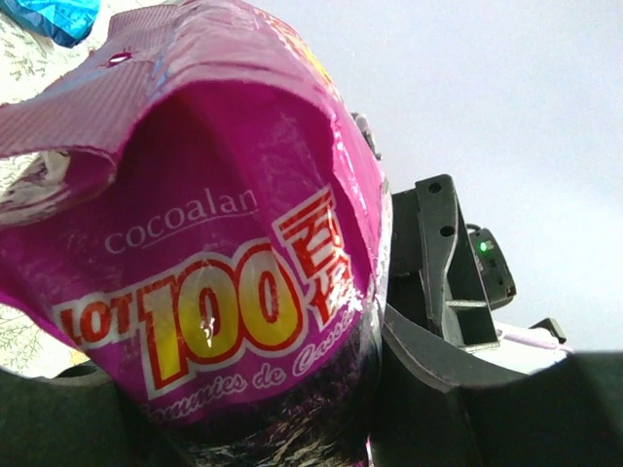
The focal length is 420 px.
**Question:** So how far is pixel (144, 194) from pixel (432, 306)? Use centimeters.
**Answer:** 14.5cm.

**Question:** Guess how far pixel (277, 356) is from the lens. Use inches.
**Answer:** 2.7in.

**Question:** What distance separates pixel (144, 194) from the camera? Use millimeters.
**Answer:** 67mm.

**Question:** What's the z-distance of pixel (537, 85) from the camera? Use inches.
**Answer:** 29.2in.

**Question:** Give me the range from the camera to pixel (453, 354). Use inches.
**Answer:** 3.3in.

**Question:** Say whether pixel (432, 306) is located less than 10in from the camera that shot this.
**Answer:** Yep.

